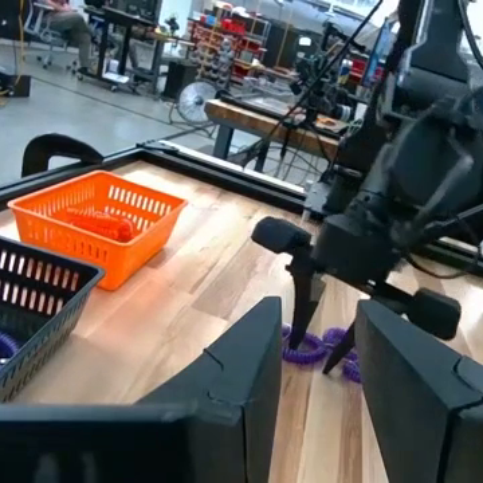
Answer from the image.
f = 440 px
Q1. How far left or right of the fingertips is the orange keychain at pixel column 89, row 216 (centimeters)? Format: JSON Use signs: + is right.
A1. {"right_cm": -22.2}

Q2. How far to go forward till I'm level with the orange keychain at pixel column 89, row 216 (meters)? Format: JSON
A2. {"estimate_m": 0.345}

